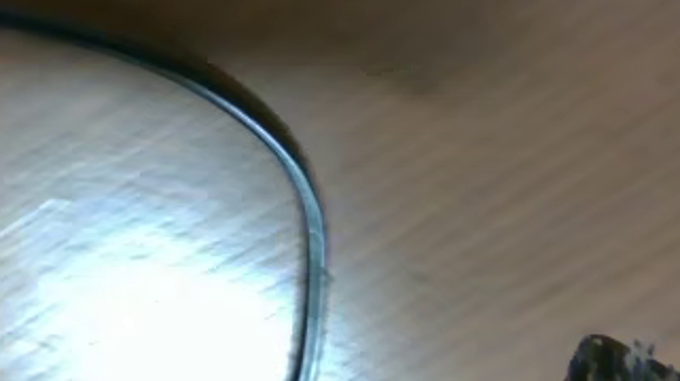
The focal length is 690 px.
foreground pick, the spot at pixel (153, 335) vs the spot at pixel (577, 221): the spot at pixel (153, 335)
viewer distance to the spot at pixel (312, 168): 14.4 centimetres
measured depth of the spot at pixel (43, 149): 12.6 centimetres
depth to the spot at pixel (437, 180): 15.4 centimetres
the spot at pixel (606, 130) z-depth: 16.2 centimetres
